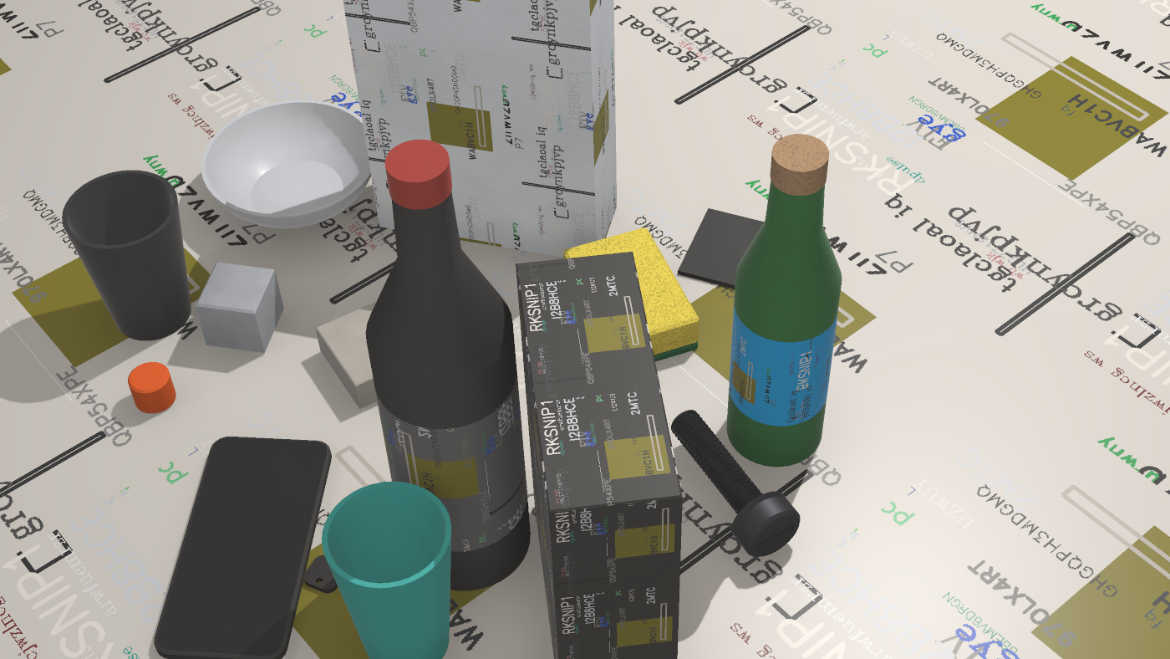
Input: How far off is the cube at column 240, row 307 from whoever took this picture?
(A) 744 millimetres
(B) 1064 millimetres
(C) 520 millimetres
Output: B
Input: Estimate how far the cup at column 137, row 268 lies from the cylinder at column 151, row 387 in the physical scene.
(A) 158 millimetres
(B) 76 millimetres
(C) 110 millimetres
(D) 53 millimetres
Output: B
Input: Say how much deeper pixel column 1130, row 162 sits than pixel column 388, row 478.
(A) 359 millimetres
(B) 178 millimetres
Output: B
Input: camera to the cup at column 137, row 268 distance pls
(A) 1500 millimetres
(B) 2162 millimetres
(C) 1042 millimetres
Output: C
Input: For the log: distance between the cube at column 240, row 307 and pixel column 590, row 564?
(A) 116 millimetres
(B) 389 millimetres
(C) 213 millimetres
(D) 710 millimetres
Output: B
